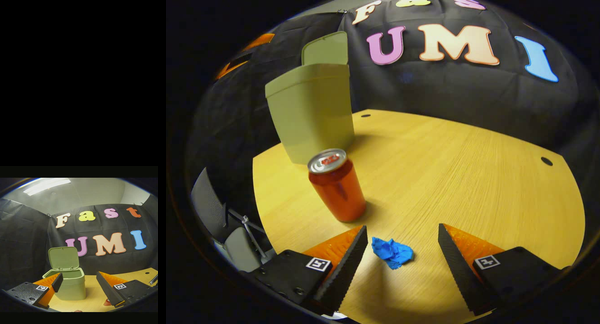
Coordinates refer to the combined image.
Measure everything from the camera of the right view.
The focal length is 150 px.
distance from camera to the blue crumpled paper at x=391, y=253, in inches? roughly 6.0 inches
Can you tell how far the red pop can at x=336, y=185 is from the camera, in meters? roughly 0.173 meters
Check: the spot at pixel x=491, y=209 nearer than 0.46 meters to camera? yes
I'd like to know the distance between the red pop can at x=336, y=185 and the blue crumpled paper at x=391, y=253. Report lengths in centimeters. roughly 11.7 centimeters
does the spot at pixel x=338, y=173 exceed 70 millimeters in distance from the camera yes
